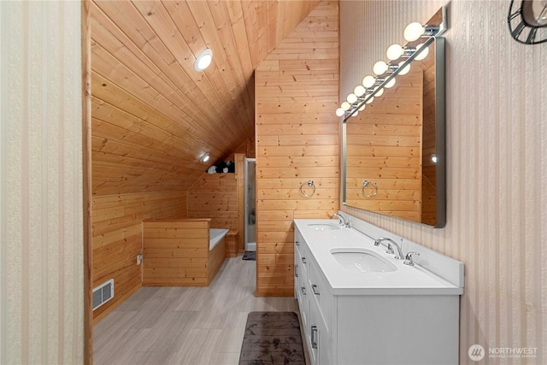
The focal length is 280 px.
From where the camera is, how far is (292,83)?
3090 mm

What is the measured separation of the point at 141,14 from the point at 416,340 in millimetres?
1860

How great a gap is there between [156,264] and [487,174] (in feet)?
11.2

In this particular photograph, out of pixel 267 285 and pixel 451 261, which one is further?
pixel 267 285

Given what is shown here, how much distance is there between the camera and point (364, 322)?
3.46 feet

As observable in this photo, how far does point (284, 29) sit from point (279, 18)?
313 mm

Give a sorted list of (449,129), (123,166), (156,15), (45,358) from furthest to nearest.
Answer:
(123,166) > (156,15) > (449,129) > (45,358)

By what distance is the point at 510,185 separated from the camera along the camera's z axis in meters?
0.86

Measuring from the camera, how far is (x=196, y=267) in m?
3.38

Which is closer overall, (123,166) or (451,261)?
(451,261)

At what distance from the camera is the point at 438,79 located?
1228 millimetres

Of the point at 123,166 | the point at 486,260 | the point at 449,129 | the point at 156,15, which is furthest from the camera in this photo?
the point at 123,166

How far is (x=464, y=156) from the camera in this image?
3.56 ft

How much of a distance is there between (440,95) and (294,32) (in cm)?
232

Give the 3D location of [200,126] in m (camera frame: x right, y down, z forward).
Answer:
(-0.81, -0.62, 3.08)

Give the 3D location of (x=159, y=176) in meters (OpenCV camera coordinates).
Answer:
(-1.43, -0.08, 3.50)

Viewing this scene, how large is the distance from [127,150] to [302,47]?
2115mm

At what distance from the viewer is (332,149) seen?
307 centimetres

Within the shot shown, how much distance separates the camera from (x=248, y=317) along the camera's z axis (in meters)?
2.56

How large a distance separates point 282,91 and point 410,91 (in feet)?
5.85

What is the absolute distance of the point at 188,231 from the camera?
3.40 meters

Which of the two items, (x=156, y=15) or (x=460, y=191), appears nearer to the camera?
(x=460, y=191)

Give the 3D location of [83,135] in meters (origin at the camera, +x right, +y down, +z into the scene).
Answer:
(-0.52, -0.13, 0.76)
